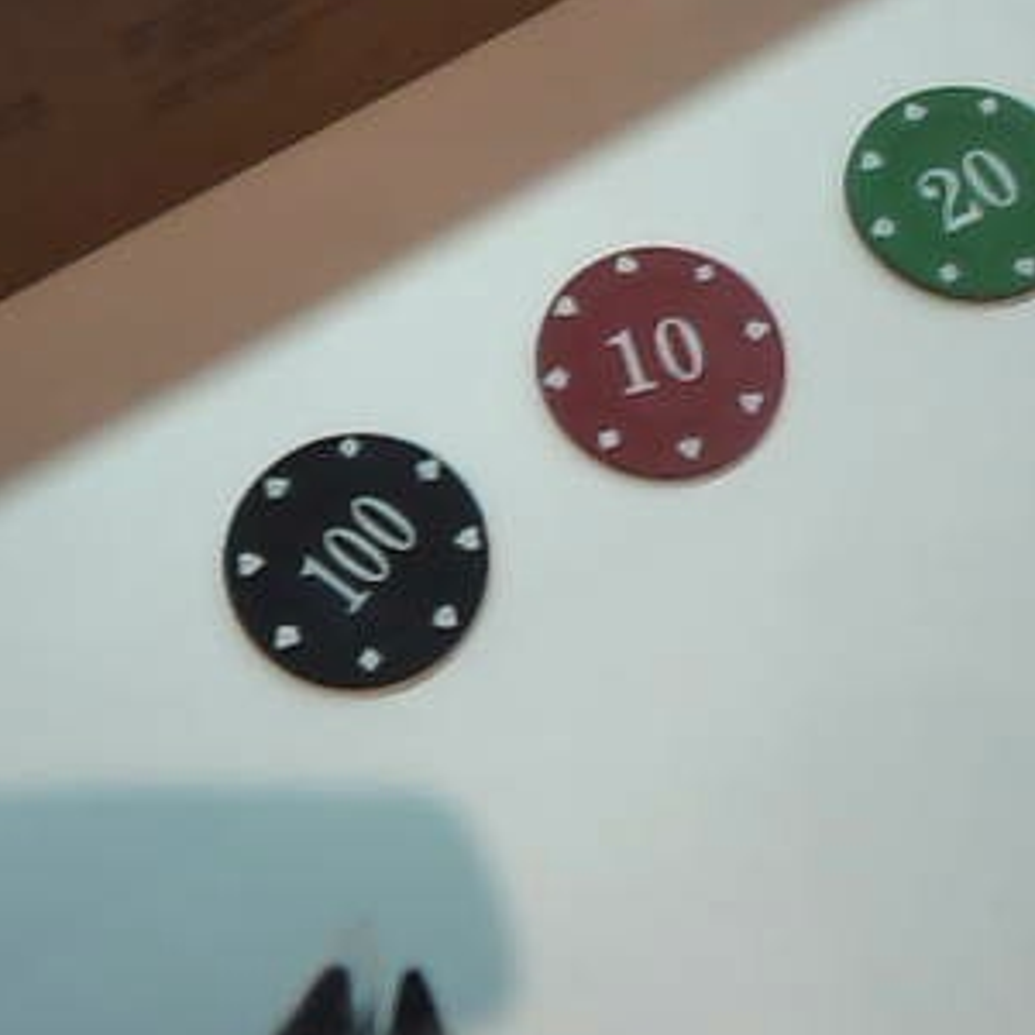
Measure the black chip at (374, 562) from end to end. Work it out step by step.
Actual size: about 3.8 cm
Opposite edges: (225, 562), (486, 562)
Apparent size = 486 - 225 = 261 px
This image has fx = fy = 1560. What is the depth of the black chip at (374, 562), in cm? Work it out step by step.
Distance = focal length * actual size / apparent size = 1560 * 3.8 / 261 = 22.7 cm
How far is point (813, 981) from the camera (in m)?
0.208
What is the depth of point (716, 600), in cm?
22.7
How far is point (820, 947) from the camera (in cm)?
20.9
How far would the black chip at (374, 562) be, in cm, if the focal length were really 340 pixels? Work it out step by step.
Distance = focal length * actual size / apparent size = 340 * 3.8 / 261 = 5.0 cm
